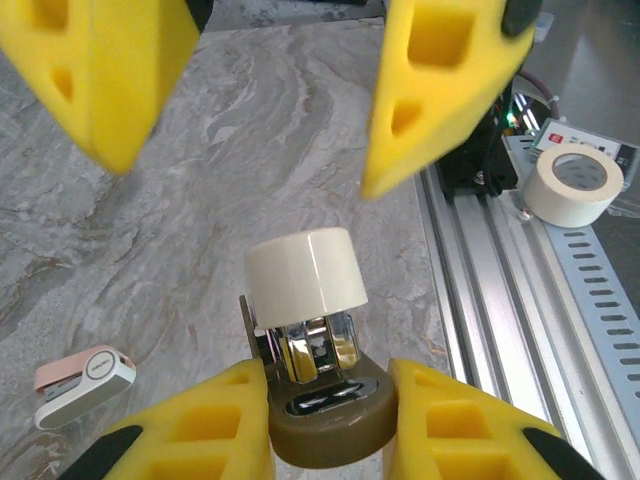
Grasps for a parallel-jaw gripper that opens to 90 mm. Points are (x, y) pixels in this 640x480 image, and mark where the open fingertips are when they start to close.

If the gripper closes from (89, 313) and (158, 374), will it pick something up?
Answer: No

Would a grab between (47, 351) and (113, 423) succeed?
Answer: Yes

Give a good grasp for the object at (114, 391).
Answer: [[81, 339], [99, 431]]

